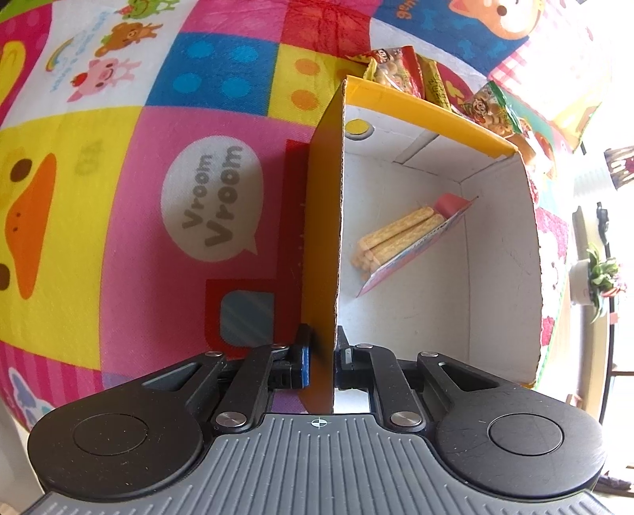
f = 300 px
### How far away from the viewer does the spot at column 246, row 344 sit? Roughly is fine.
18 cm

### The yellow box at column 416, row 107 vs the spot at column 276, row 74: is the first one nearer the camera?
Yes

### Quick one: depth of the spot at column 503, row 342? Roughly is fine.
19 cm

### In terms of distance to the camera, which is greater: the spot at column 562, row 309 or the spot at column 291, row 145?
The spot at column 562, row 309

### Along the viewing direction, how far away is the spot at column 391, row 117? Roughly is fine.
17 cm

